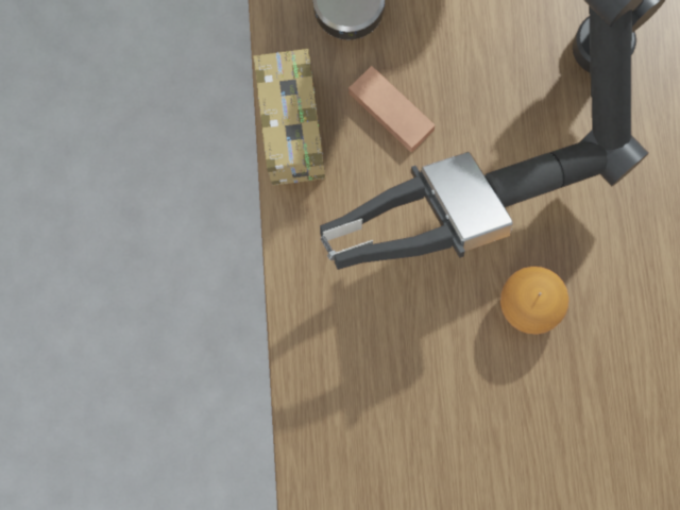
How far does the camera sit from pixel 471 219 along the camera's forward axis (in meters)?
1.146

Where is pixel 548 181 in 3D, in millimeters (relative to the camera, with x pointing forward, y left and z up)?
(1176, -220, 78)

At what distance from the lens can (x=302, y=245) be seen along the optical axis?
1295 mm

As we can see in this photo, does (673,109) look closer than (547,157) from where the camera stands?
No

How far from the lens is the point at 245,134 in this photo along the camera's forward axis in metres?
2.236

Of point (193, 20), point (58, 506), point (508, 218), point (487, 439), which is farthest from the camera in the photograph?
point (193, 20)

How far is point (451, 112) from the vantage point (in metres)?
1.323

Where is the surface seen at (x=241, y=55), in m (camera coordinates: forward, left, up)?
(2.271, 0.200, 0.405)

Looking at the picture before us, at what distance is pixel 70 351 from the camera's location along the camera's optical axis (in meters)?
2.157

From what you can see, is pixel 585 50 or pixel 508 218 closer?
pixel 508 218

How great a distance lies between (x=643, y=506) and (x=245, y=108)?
50.47 inches

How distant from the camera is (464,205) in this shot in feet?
3.791

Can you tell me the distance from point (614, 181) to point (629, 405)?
0.254 meters

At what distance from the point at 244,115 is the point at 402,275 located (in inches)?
41.00

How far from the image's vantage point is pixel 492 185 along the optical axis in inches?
46.04

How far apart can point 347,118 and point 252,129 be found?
93.7cm

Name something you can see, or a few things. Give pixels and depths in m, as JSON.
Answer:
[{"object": "block", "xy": [391, 108], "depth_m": 1.305}, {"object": "box", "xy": [289, 117], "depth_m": 1.250}]

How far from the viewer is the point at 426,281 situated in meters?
1.282
